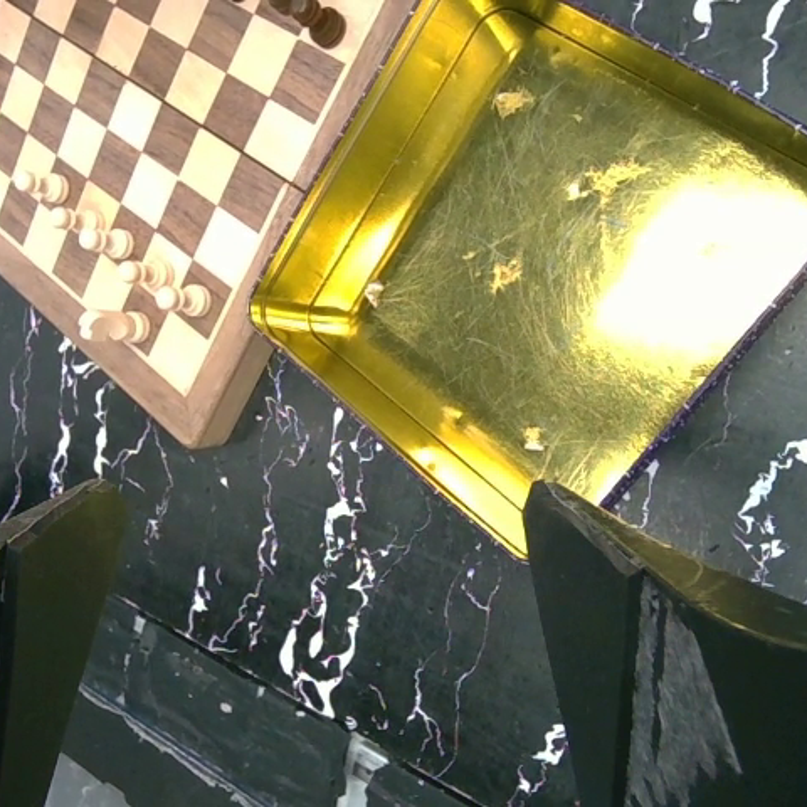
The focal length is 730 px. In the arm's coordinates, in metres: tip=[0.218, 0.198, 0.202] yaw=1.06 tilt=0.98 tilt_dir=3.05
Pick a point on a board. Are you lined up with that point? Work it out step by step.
Board: pixel (147, 152)
Spot straight below the gripper: (557, 447)
Error right in the picture: about -0.207 m
Error up in the picture: about 0.151 m
Picture right, in the arm's axes = (cos(yaw), sin(yaw)) = (cos(1.06), sin(1.06)) = (0.489, 0.872)
Picture up, in the arm's axes = (-sin(yaw), cos(yaw)) = (-0.872, 0.489)
Move = error right * picture right + error up * picture up = -0.207 * (0.489, 0.872) + 0.151 * (-0.872, 0.489) = (-0.233, -0.107) m
Target = tip + move = (0.218, 0.198) + (-0.233, -0.107) = (-0.015, 0.091) m
Length of the move = sqrt((-0.233)^2 + (-0.107)^2) = 0.256 m
Lined up (within 0.02 m)? 0.256 >= 0.02, so no
